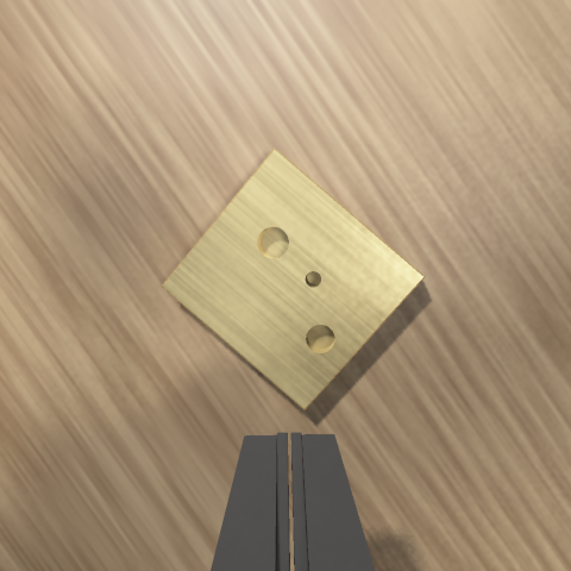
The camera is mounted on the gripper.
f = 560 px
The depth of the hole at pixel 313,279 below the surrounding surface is 0.01 m.
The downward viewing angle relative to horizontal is 82 deg.
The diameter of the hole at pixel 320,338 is 0.01 m.
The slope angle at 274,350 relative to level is 0 deg.
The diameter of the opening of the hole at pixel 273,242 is 0.01 m.
